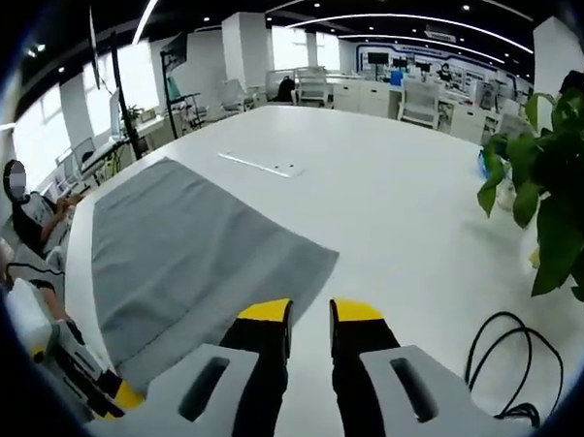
distance from camera to the towel at (178, 253)?
A) 282 millimetres B) 401 millimetres
=> A
which one is more distant the point at (413, 146) or the point at (183, 356)
A) the point at (413, 146) B) the point at (183, 356)
=> A
Is the point at (432, 127) located more distant from the camera compared to the point at (448, 177)?
A) Yes B) No
=> A
How far from the camera would you say the point at (415, 129) is?
A) 353 millimetres B) 622 millimetres
=> B
Determine whether the point at (475, 140) is positioned farther from the camera than the point at (321, 33).
A) Yes B) No
=> B
How far would I have to move to get from the point at (475, 140) to the towel at (178, 253) in a straight line?
A) 2638 millimetres B) 5704 millimetres
=> A
Quick check: how far is the point at (183, 356) from the point at (321, 33)?
A) 13941 millimetres B) 7761 millimetres
=> B
What's the straight distance from the point at (432, 127) over to the point at (413, 146)?
A) 1888 millimetres B) 505 millimetres C) 976 millimetres D) 261 millimetres
=> A
